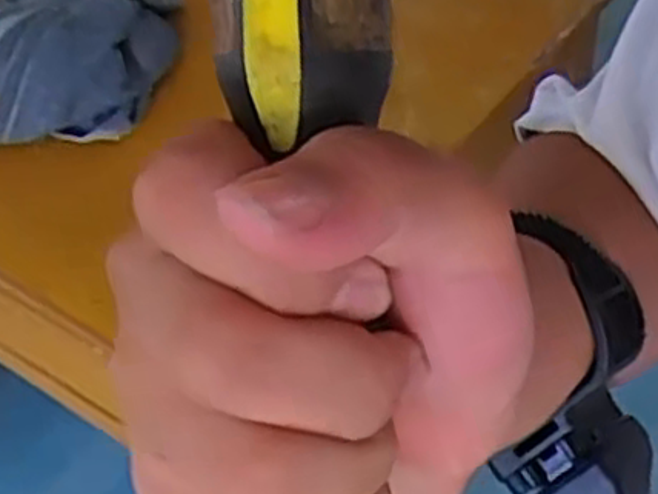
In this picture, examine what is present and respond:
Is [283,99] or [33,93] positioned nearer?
[283,99]

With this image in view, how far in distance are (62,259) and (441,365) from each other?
720 millimetres

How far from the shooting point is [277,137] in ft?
0.609

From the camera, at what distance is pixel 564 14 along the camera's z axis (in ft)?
3.222

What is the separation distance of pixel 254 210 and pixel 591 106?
0.259 metres

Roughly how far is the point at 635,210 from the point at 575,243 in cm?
6.7

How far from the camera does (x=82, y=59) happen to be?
91.4cm

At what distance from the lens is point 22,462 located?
1647mm

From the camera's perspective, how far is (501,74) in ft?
3.085

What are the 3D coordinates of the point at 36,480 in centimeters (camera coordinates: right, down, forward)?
(-43.5, 34.7, 164.0)

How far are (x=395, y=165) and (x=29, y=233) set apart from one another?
0.757m

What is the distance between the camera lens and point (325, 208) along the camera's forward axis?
16.4cm

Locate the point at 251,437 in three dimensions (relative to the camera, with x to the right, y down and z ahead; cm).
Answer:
(-1.2, 3.1, 17.6)

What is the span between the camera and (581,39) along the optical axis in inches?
39.50

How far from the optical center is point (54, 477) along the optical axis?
64.27 inches

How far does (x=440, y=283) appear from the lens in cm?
19.4

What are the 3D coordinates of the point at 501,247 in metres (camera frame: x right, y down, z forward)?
(0.032, 0.000, 0.194)

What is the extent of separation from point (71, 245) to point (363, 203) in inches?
29.48

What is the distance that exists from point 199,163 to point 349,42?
34mm
